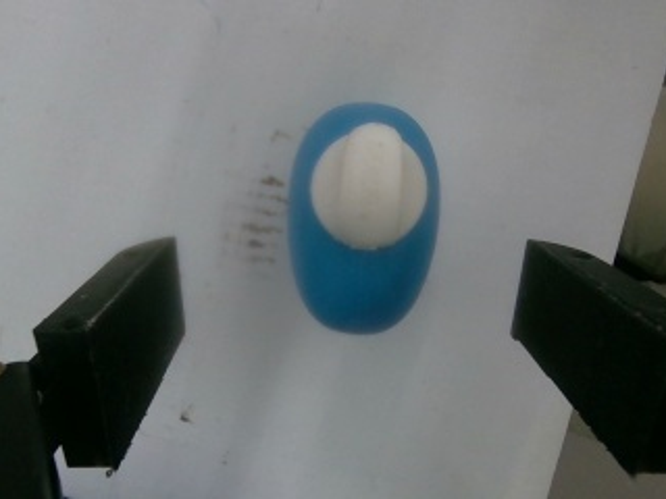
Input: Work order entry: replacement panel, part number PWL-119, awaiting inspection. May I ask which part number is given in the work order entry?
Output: PWL-119
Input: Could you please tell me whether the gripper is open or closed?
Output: The gripper is open.
Input: How far is the spot @ 363,219 from me, looking through this camera? I need it in millimetres. A rough figure will do. Spell it out.
Output: One hundred twenty-five millimetres
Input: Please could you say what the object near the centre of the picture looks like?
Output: A blue oval object with a white round knob
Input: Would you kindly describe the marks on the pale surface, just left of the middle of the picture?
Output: Short brownish smudges in a column
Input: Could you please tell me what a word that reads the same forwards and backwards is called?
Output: It is called a palindrome.
